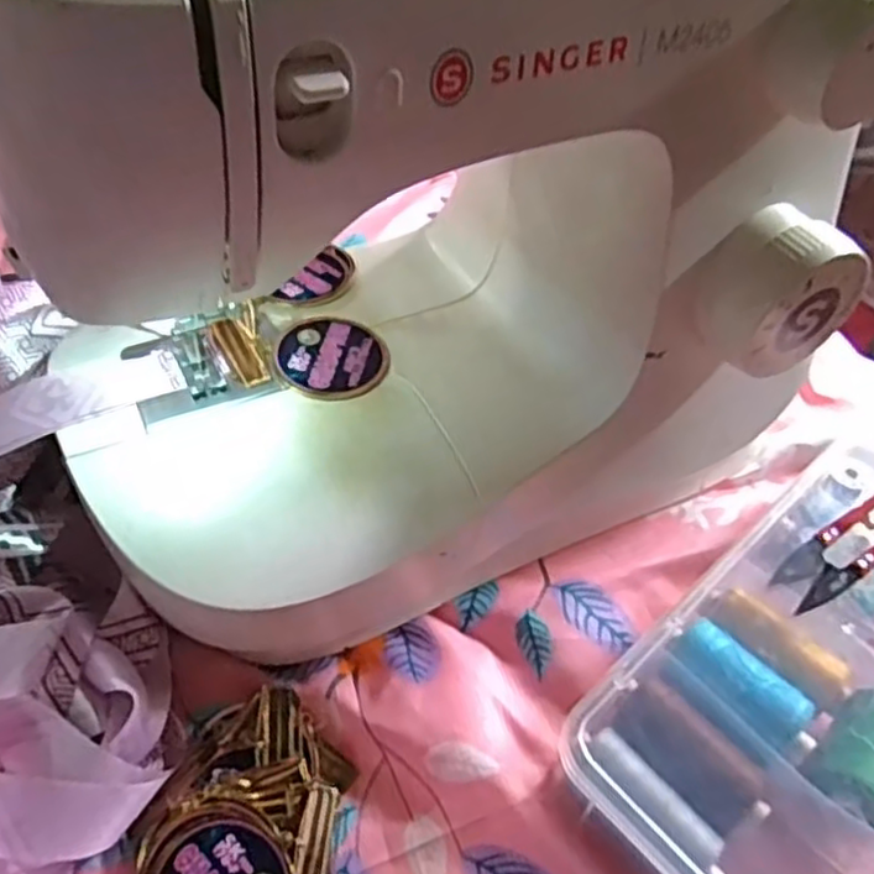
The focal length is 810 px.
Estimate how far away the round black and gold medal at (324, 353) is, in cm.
36.3
